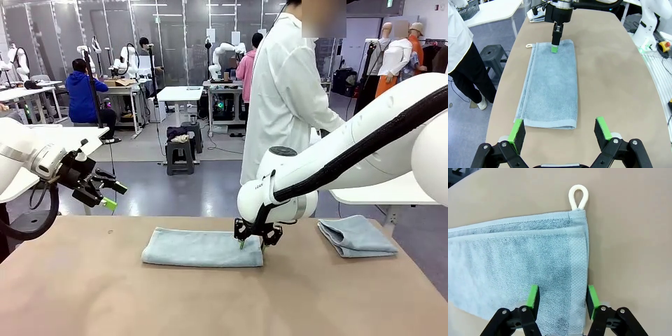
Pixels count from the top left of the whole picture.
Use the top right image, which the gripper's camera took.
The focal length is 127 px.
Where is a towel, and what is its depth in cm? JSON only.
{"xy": [550, 84], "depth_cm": 40.8}
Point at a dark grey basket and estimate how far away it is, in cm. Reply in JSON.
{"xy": [467, 7], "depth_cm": 77.8}
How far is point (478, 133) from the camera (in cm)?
112.5
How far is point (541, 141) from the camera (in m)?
0.310
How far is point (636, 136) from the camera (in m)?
0.308
